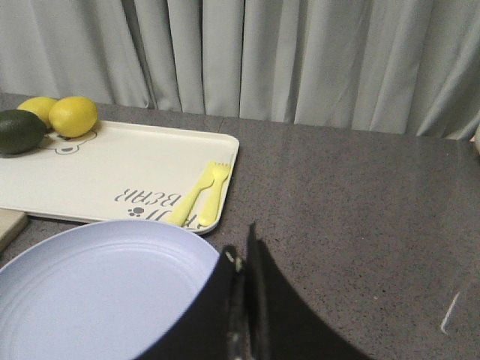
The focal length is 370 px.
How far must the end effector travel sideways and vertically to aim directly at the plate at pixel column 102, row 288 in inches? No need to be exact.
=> 5 inches to the left and 7 inches down.
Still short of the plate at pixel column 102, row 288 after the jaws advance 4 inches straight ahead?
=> Yes.
